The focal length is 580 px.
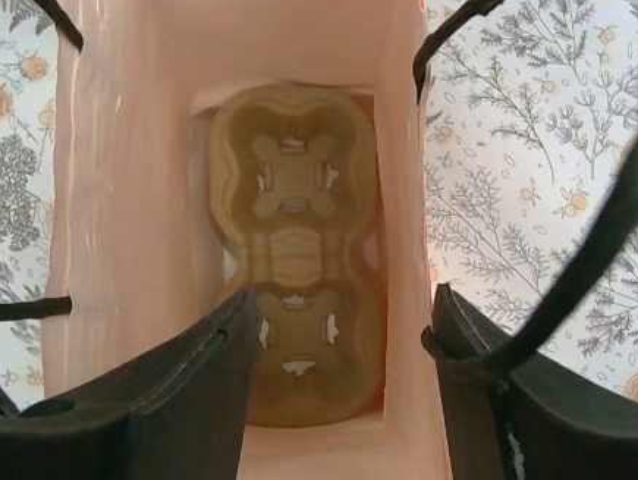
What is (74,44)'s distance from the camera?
186 mm

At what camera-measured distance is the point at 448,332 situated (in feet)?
0.42

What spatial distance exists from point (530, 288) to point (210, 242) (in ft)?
0.79

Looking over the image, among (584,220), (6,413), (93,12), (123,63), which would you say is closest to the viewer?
(93,12)

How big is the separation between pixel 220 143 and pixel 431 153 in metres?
0.20

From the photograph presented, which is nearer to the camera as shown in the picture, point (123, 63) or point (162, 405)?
point (162, 405)

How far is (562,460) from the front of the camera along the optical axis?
59 mm

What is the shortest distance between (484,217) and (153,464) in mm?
387

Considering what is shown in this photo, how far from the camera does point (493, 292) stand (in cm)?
42.4

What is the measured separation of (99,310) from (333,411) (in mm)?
135

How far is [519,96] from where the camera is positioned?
17.32 inches

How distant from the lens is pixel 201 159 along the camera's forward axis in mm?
332

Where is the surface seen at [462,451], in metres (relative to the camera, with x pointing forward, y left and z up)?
(0.111, -0.028, -0.041)

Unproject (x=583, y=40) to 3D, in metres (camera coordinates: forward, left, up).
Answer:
(0.447, -0.212, 0.161)

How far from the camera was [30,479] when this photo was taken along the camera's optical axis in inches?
2.00

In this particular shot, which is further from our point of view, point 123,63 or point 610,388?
point 610,388

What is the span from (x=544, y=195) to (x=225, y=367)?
0.38m

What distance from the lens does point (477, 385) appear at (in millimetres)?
98

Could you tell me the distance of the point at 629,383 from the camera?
42.3cm

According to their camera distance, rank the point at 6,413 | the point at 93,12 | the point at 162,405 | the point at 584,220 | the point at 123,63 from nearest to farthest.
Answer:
the point at 162,405
the point at 93,12
the point at 123,63
the point at 6,413
the point at 584,220

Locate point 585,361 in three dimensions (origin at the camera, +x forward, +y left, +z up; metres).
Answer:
(0.423, -0.201, -0.092)

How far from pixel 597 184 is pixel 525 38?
12.8 cm
